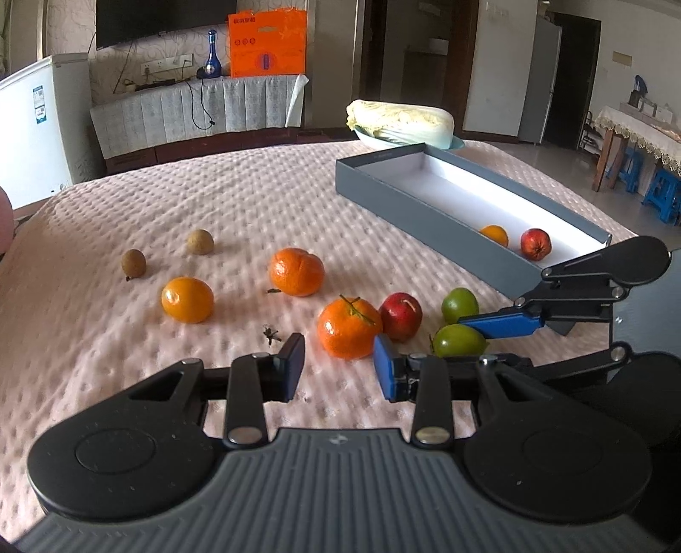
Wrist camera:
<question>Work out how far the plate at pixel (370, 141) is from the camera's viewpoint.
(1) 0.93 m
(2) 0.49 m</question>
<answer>2</answer>
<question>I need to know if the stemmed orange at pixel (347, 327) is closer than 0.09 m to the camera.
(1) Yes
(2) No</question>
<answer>2</answer>
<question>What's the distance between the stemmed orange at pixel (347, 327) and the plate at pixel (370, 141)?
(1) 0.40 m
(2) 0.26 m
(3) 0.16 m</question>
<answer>1</answer>
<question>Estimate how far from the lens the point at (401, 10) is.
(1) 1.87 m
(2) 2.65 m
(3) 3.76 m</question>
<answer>2</answer>
